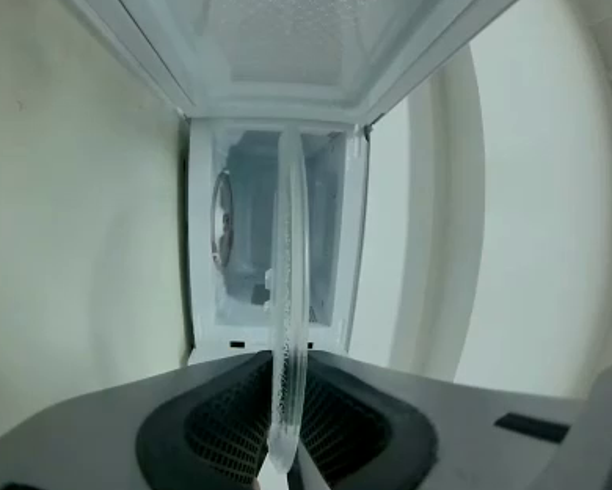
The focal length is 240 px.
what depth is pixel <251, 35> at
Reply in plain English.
About 5 inches from the camera.
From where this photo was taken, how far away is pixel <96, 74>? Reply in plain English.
About 4 inches from the camera.
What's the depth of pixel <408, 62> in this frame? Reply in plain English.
I'd say 6 inches.
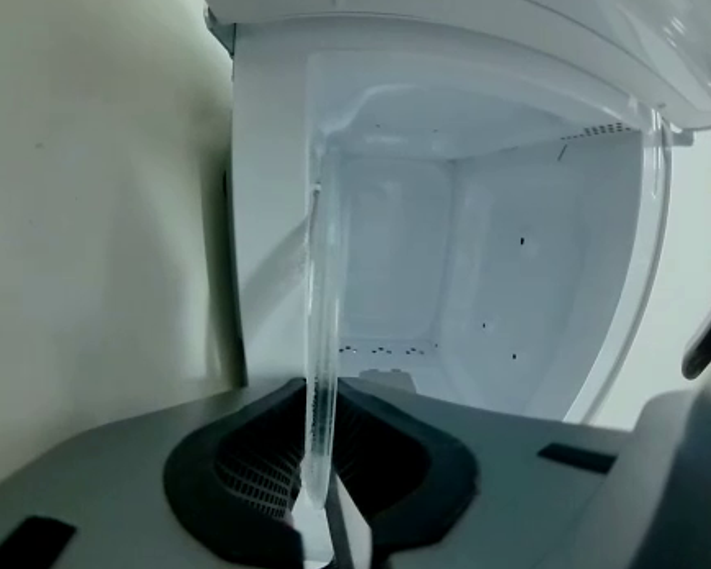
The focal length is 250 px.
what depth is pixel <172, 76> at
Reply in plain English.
About 3 inches from the camera.
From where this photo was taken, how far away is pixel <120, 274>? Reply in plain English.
About 3 inches from the camera.
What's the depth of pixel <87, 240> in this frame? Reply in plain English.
I'd say 2 inches.
